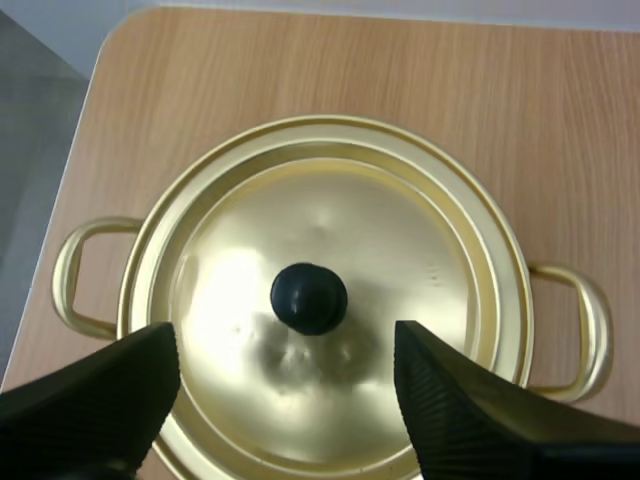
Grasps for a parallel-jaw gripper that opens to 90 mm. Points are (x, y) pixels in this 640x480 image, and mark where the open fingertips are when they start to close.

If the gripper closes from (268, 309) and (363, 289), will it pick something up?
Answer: Yes

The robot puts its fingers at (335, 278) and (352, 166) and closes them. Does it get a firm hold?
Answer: No

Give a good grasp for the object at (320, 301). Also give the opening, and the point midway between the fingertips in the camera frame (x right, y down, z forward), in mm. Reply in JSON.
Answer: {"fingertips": [[304, 360], [326, 241]], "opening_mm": 47, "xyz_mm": [-5, 24, 155]}

